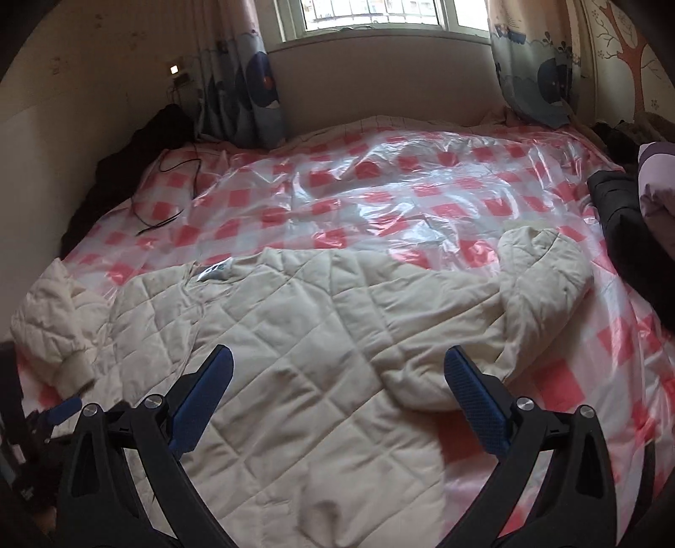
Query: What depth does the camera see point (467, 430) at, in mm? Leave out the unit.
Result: 167
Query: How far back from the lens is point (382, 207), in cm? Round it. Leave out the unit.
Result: 48
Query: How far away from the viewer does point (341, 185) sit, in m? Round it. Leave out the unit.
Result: 0.56
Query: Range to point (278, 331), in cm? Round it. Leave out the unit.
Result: 27
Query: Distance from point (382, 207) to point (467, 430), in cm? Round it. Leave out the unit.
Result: 40
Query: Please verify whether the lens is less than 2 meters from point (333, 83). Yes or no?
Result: yes
